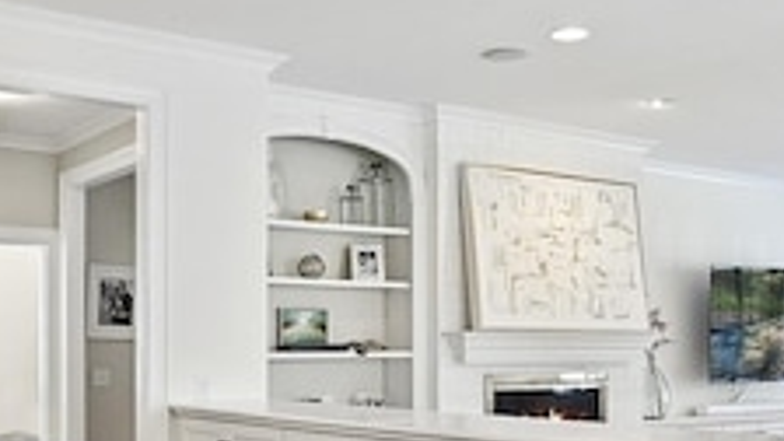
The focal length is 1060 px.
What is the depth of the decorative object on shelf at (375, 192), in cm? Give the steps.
Edges: (375, 157), (384, 228)
Real size ≈ 40.2 cm
Apparent size = √((384 − 375)² + (228 − 157)²) = 72 px
Depth = focal length × real size ÷ apparent size = 1060 × 40.2 ÷ 72 = 591.8 cm
